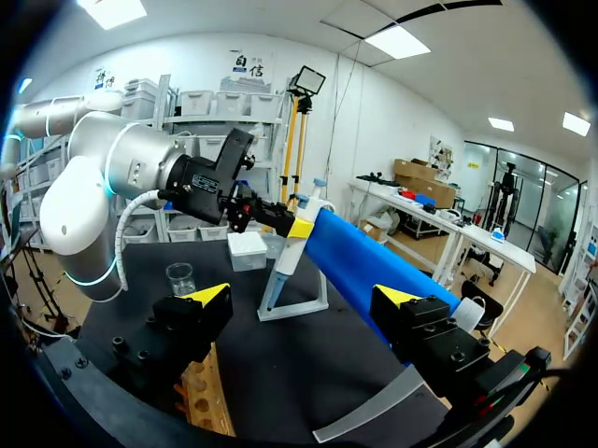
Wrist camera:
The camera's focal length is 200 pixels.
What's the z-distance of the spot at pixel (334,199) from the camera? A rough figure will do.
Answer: 2810 mm.
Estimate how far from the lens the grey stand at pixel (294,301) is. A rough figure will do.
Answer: 456 mm.
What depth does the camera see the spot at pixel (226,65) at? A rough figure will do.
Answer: 1645 mm.
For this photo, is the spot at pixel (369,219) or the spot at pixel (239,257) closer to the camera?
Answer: The spot at pixel (239,257).
